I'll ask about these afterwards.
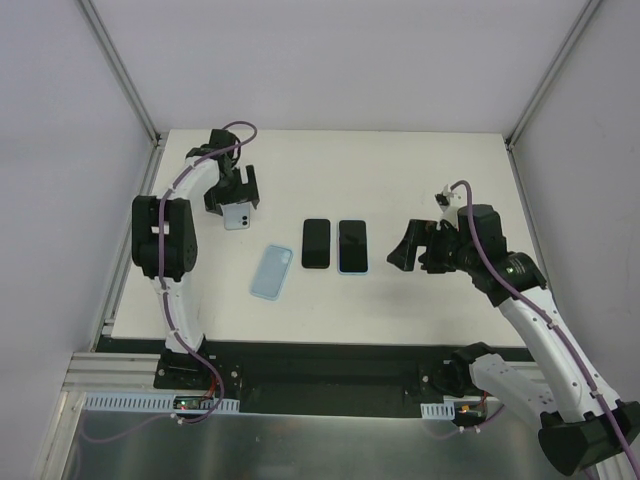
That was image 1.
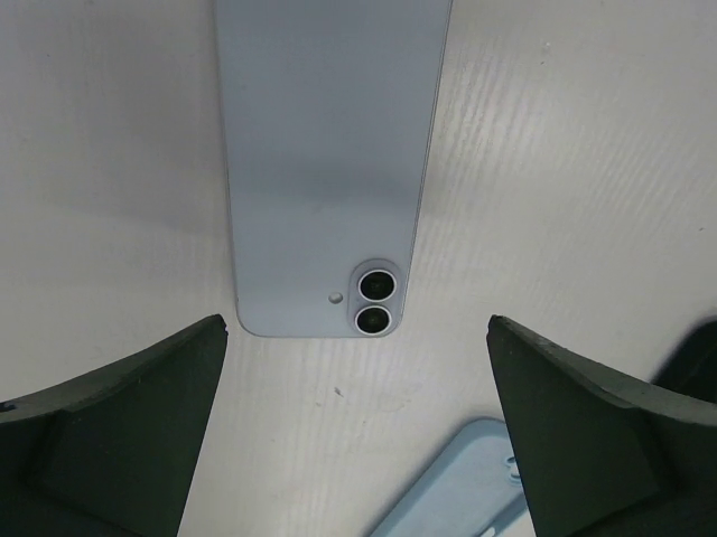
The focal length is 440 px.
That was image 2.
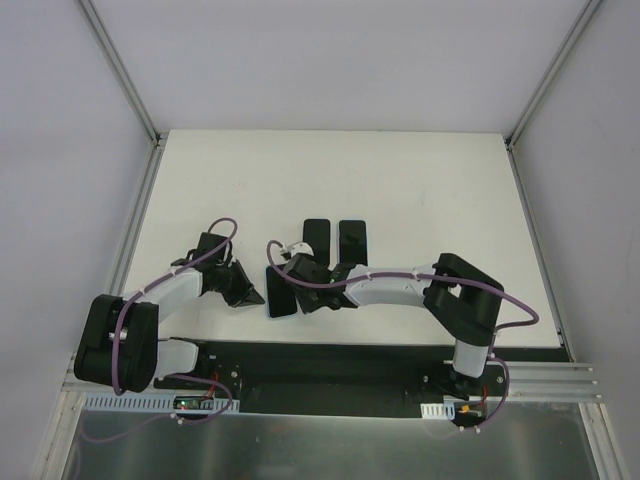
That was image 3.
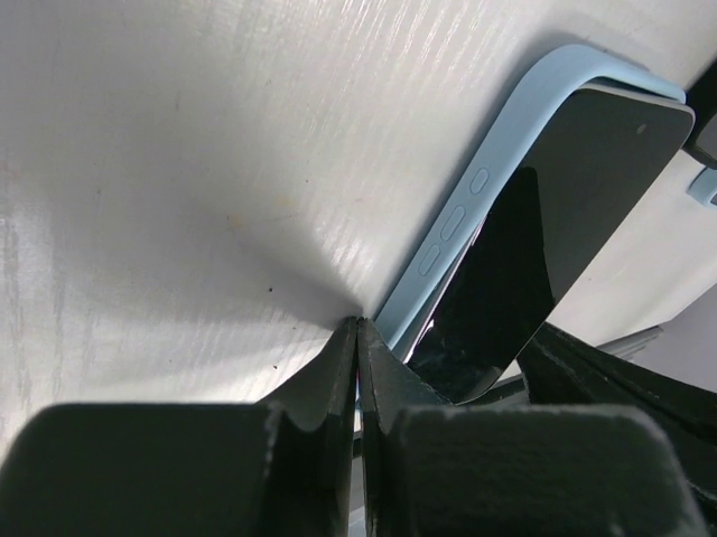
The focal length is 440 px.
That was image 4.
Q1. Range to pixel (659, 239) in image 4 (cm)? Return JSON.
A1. {"result_cm": 27.9}

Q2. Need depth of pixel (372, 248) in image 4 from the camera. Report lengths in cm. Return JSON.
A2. {"result_cm": 12.6}

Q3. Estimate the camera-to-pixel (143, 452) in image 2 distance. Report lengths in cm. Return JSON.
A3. {"result_cm": 9.3}

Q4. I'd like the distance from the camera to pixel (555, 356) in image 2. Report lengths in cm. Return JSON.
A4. {"result_cm": 10.4}

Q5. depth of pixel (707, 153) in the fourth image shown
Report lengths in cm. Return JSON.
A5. {"result_cm": 17.0}

